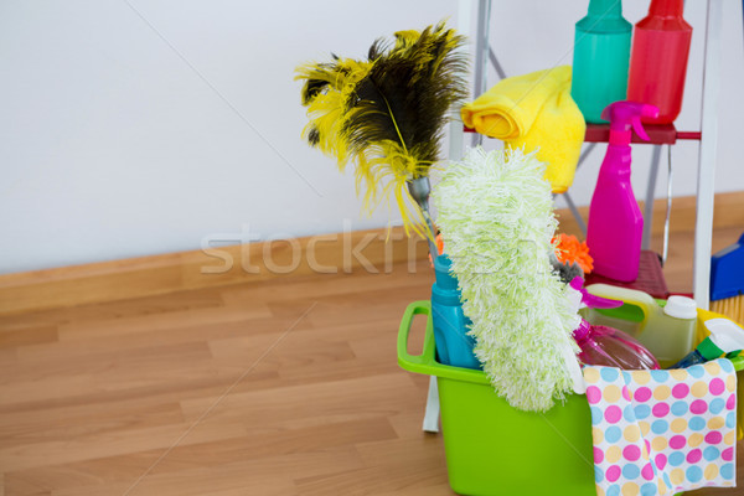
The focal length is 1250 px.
I want to know how far the blue bottle @ 450,319 is from the camera. Answer in a sentence.

The estimated depth of the blue bottle @ 450,319 from the camera is 1.71 meters.

Camera-to-yellow towel @ 535,119 range? Answer in a sentence.

The distance from the camera to the yellow towel @ 535,119 is 1.82 meters.

Work out how long the pink spray bottle @ 618,197 is. Answer in a sentence.

The estimated length of the pink spray bottle @ 618,197 is 0.27 meters.

